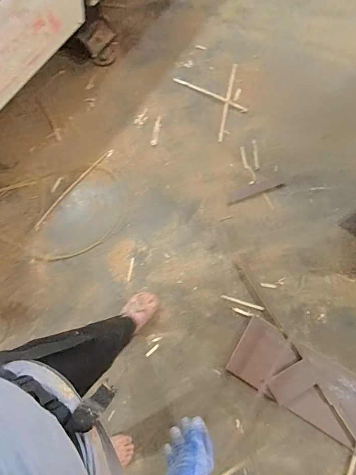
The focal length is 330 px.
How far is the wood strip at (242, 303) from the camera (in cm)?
122.0
